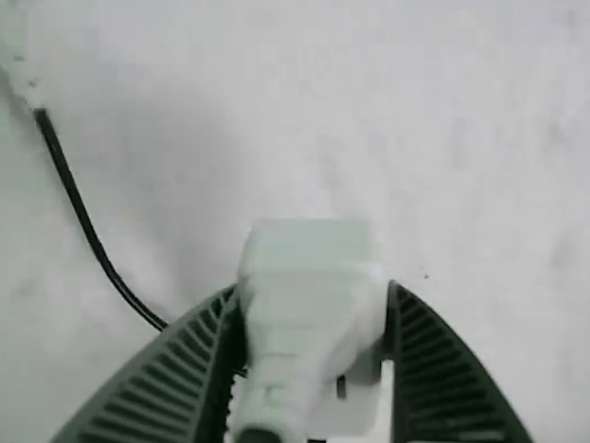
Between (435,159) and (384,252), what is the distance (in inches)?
1.50

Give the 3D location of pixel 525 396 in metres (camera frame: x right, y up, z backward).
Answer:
(0.092, -0.069, -0.204)

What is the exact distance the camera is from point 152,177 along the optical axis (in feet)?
0.590

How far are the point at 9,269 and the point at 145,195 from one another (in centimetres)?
6.1

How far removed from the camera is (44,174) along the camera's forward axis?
181 millimetres

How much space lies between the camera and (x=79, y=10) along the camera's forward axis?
16.2cm

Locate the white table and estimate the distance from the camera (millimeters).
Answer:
[475, 105], 169 millimeters

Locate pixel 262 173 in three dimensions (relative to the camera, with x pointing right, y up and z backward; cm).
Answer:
(-1.2, 1.7, -17.8)

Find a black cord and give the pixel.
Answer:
(81, 213)

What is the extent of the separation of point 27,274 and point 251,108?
0.106m

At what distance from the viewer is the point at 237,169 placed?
0.178 m

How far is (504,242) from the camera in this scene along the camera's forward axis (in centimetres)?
18.4

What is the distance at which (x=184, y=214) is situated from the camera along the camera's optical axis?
0.603 feet

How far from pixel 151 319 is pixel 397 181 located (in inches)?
4.18

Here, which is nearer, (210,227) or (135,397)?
(135,397)

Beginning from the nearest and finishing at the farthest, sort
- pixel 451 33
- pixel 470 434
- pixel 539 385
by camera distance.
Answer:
1. pixel 470 434
2. pixel 451 33
3. pixel 539 385

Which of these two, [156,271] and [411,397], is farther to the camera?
[156,271]

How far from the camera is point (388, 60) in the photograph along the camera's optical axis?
165 millimetres

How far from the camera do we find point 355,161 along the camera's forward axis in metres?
0.176
